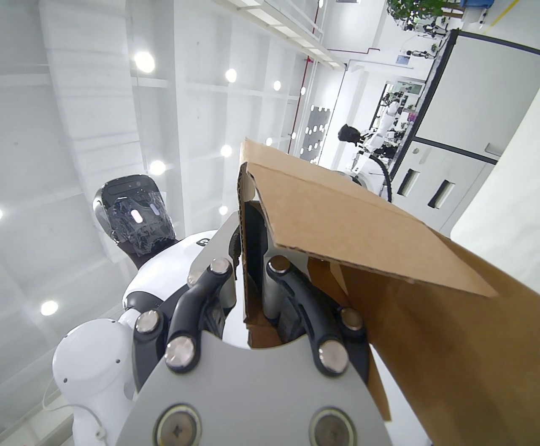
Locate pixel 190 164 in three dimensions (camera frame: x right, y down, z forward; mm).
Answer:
(-1493, -1104, 4223)

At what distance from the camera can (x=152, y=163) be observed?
3686 mm

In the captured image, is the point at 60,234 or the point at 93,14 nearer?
the point at 93,14

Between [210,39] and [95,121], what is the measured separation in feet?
8.998

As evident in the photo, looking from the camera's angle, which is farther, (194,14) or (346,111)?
(346,111)

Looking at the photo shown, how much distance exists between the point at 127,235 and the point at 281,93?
628.5 cm

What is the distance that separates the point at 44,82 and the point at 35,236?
1909 mm

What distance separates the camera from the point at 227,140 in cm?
484.7

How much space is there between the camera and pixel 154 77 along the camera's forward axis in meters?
3.262

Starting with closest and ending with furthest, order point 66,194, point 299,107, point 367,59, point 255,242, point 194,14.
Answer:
point 255,242, point 66,194, point 194,14, point 367,59, point 299,107

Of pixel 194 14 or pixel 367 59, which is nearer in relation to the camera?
pixel 194 14

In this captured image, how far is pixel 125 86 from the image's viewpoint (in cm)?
267.8

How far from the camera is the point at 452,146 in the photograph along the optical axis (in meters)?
0.704

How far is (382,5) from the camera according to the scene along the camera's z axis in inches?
176.71

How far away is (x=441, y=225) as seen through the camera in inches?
32.25

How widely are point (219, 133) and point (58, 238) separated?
3.465m

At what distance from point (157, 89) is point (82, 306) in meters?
3.948

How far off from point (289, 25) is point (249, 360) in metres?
6.176

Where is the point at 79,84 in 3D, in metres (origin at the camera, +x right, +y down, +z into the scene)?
(-2.138, -1.568, 2.236)

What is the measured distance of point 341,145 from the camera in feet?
20.363

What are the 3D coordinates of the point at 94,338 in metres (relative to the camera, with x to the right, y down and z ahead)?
(-0.262, 0.191, 0.306)

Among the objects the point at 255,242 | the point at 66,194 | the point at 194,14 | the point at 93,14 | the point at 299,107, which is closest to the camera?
the point at 255,242

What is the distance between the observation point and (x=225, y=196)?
5415 mm
